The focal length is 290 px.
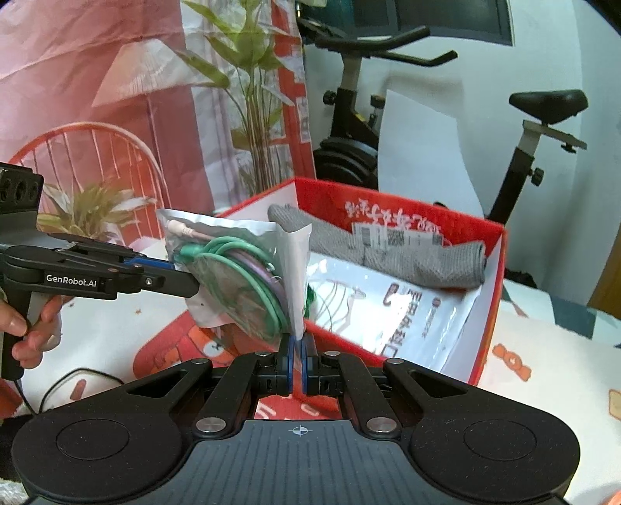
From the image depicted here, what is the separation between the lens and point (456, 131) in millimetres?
840

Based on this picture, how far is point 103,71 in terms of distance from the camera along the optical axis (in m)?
0.347

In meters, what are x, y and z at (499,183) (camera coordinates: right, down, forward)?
(0.747, -0.324, 0.840)

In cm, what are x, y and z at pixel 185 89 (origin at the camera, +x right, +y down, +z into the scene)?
(-24.1, -39.5, 50.3)

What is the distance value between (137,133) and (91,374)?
446 mm

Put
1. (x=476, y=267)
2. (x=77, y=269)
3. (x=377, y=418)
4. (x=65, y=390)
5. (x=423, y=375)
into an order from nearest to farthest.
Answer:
(x=377, y=418), (x=423, y=375), (x=77, y=269), (x=476, y=267), (x=65, y=390)

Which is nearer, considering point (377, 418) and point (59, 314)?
point (377, 418)

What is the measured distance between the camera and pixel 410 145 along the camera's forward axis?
2.654ft

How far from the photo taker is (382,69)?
91.7 cm

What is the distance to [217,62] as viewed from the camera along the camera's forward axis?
53.0cm

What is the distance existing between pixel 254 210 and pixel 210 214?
0.352 metres

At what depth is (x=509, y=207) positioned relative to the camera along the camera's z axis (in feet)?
2.159

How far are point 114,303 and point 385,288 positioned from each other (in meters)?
0.430

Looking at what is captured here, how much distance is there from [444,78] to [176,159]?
37.66 inches

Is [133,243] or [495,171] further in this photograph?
[495,171]

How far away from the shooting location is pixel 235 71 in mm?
576

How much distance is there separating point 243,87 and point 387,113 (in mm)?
446

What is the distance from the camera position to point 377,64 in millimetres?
917

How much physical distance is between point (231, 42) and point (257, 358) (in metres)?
0.742

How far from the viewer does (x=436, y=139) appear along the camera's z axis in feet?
2.694

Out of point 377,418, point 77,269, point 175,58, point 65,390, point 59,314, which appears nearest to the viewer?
point 377,418

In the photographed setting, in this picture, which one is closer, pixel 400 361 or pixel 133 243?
pixel 400 361

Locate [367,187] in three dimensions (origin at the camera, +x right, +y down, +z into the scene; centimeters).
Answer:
(23.8, -28.4, 92.5)
